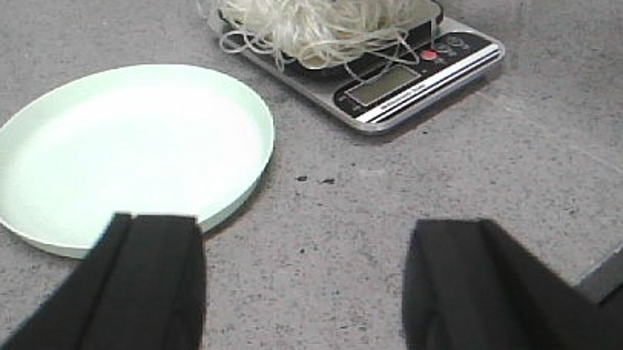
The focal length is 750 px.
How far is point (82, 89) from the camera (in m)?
0.543
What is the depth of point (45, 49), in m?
0.626
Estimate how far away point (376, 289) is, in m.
0.399
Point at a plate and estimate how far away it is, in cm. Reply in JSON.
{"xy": [158, 140], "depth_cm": 50.8}
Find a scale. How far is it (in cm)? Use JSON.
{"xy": [376, 94], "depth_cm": 51.0}
